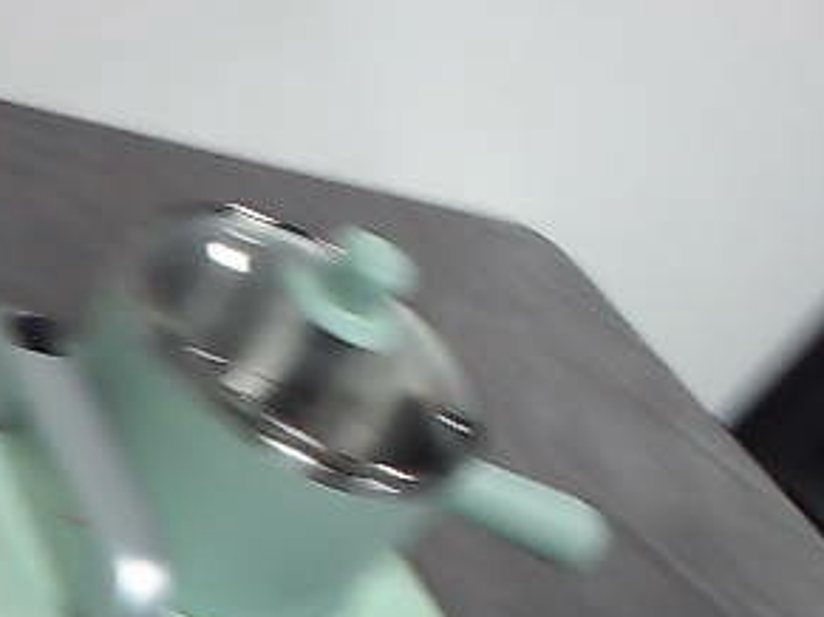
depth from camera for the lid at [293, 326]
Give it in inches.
around 18.5 in
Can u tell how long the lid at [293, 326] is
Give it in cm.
around 14.9 cm
